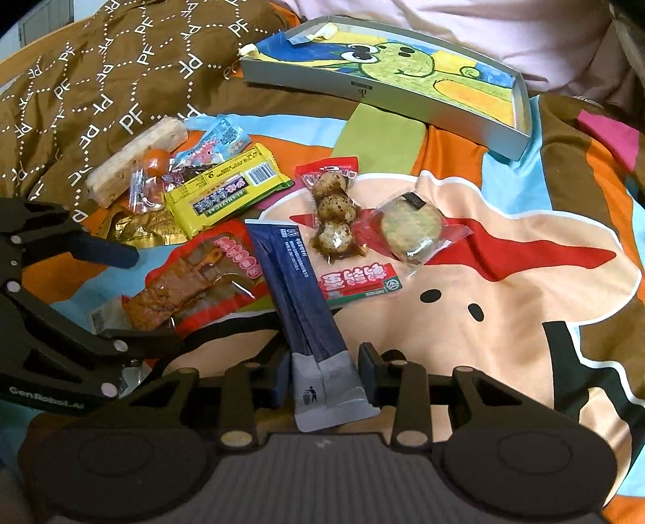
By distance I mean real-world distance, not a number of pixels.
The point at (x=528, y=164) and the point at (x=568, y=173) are 48 mm apart.
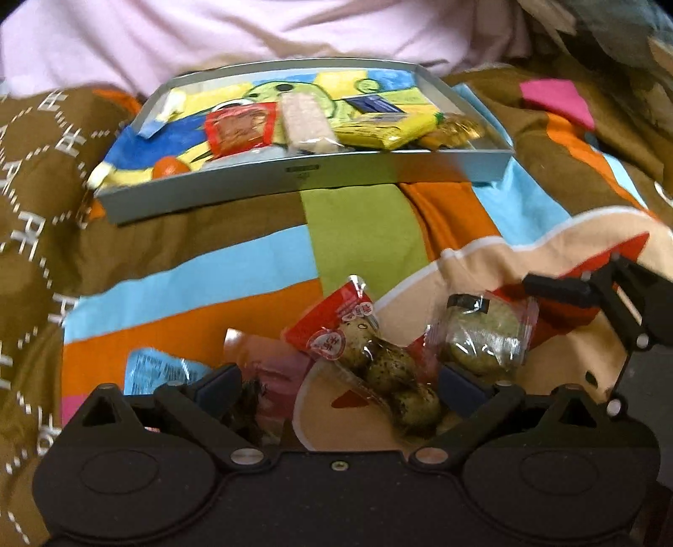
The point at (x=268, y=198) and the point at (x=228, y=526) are 213 mm apart.
